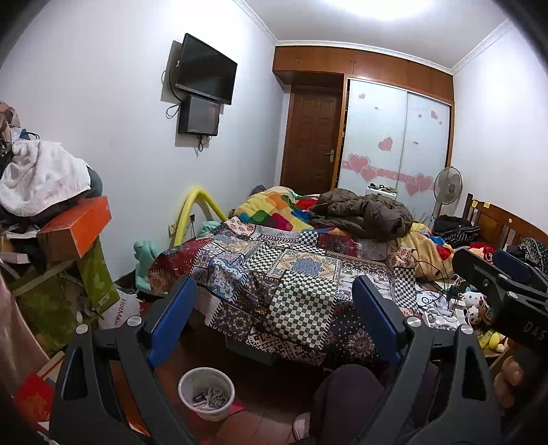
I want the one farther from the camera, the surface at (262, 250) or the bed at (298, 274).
Between the surface at (262, 250) and the bed at (298, 274), the one lying at greater depth is the surface at (262, 250).
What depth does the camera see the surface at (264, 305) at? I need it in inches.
Relative to the camera, the surface at (264, 305) sits at a depth of 24.6 inches.
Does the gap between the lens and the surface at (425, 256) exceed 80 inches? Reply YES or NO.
NO.
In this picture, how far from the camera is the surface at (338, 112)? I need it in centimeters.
The distance between the lens and the surface at (338, 112) is 281.3 centimeters.
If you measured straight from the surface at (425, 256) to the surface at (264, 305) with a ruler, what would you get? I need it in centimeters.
distance from the surface at (425, 256) to the surface at (264, 305) is roughly 87.1 centimeters
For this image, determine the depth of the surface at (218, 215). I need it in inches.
From where the picture was taken, the surface at (218, 215) is about 75.7 inches away.
